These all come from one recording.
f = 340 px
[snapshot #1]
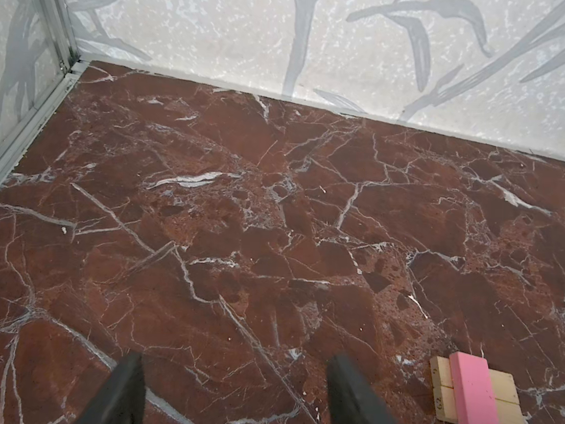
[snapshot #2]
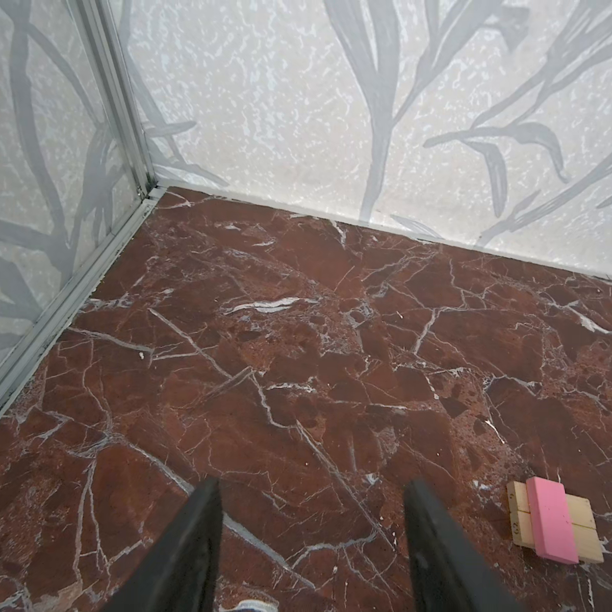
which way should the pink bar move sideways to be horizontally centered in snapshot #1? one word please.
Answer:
left
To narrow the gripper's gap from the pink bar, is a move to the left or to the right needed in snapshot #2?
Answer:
right
